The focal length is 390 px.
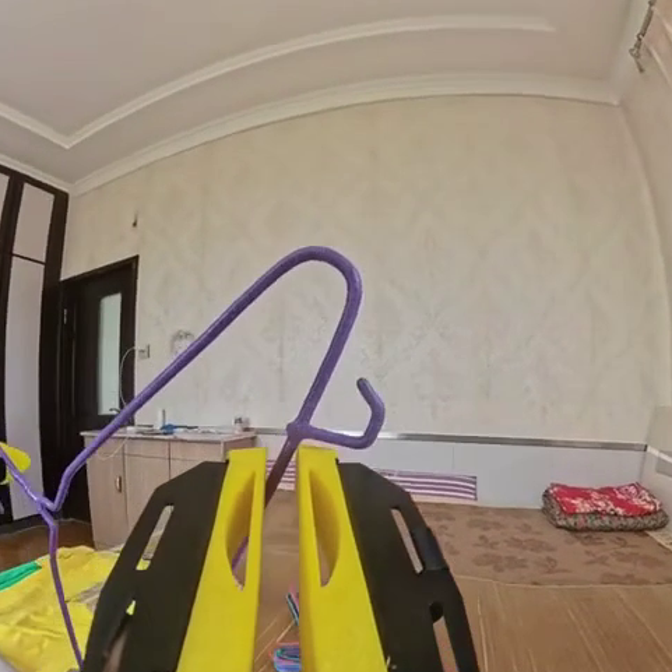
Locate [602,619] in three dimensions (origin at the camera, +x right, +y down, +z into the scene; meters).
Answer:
(0.776, 0.686, 0.744)

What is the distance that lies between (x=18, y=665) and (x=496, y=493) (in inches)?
92.73

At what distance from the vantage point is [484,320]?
233.1cm

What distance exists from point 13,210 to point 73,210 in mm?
702

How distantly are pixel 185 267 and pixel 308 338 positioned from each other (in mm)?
1187

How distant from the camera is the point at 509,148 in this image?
2492 millimetres

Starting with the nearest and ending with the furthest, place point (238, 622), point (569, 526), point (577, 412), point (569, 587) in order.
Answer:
1. point (238, 622)
2. point (569, 587)
3. point (569, 526)
4. point (577, 412)

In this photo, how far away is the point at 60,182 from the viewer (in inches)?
132.02

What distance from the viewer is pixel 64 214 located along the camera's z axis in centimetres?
343.8

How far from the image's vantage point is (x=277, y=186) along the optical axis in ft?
9.376

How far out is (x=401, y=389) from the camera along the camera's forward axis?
237.0 centimetres

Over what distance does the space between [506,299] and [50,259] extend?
3903 millimetres

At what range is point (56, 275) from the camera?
130.12 inches

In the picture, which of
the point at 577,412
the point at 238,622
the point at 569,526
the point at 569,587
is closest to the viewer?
the point at 238,622

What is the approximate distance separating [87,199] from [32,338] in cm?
150.8

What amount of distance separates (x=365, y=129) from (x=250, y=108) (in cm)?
99.7

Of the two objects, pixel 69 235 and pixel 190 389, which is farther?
pixel 69 235

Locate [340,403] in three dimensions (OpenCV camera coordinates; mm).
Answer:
(29, 411, 2439)

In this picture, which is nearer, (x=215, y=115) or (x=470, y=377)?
(x=470, y=377)

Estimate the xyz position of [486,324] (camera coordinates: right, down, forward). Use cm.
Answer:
(90.1, -10.0, 232.2)

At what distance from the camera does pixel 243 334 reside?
8.861 ft

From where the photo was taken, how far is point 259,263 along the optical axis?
9.051 feet

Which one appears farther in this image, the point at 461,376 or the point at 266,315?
the point at 266,315
